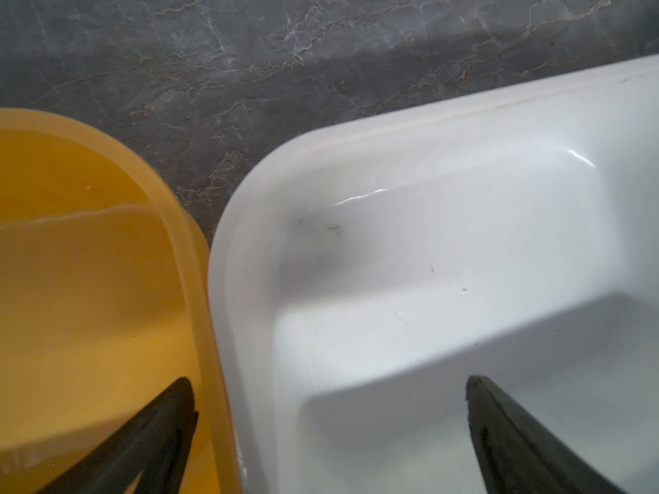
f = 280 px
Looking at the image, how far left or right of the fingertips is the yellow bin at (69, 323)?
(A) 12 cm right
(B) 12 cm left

B

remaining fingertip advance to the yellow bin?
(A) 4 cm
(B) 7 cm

A

